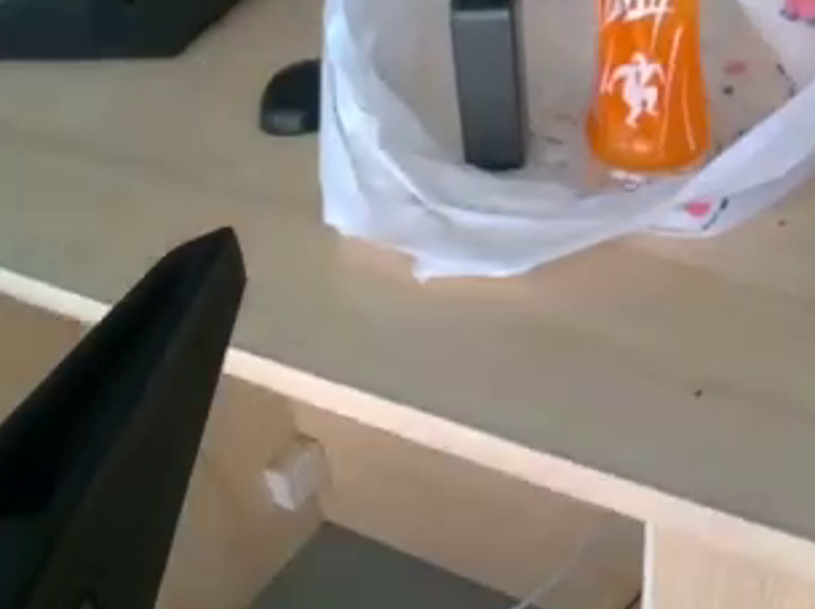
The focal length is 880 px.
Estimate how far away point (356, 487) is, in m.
1.438
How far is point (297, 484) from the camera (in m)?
1.422
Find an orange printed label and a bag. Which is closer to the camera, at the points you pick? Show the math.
Orange printed label: pixel (650, 137), depth ≈ 48.5 cm
Bag: pixel (810, 4), depth ≈ 54.3 cm
Compare the depths: 48.5 < 54.3
Answer: orange printed label
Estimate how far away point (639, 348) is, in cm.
40.6
